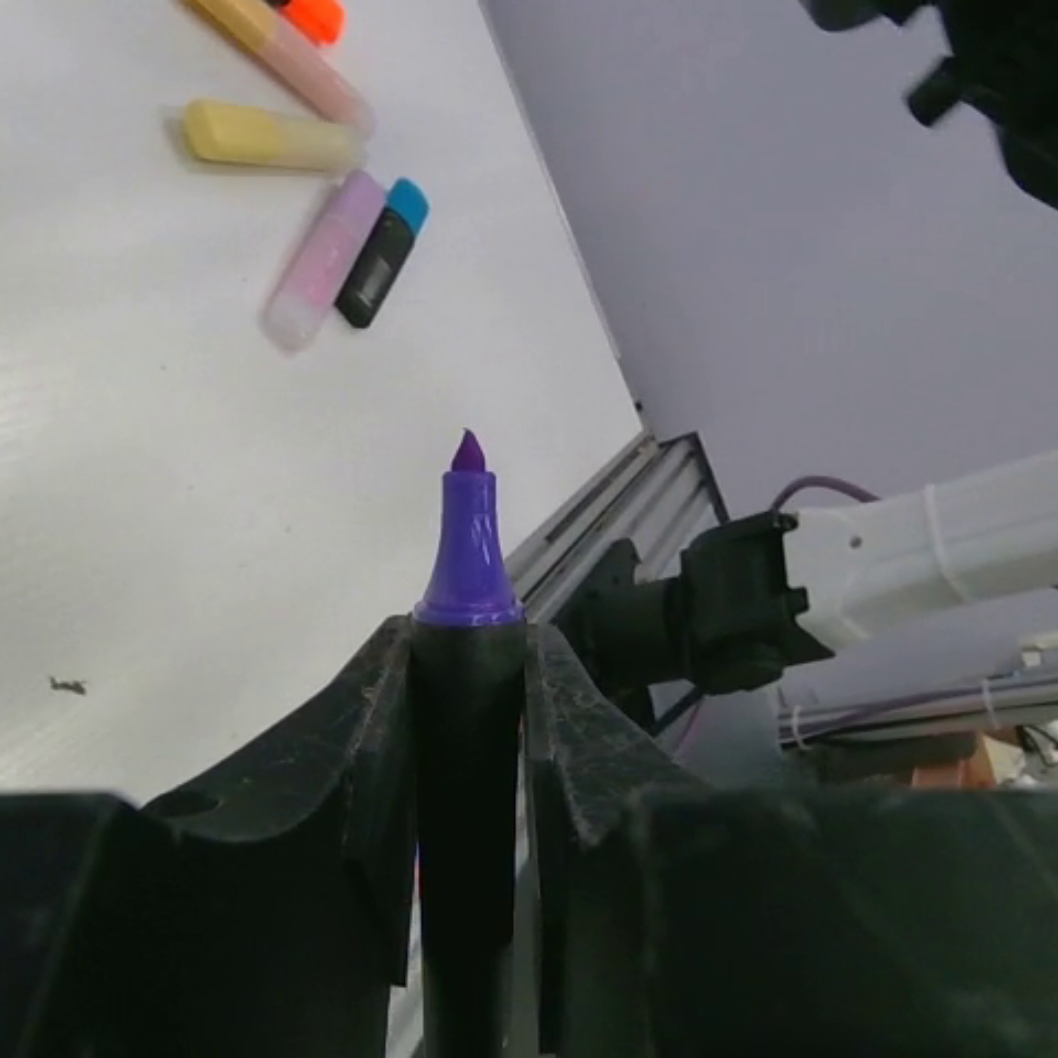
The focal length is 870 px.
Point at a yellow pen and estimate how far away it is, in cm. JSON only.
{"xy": [272, 139], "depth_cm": 38.2}
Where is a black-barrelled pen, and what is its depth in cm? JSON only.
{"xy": [463, 728], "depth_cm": 11.6}
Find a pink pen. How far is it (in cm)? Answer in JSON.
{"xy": [327, 261], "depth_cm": 39.8}
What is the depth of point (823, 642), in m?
0.446
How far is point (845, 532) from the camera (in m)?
0.437
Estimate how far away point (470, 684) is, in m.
0.117
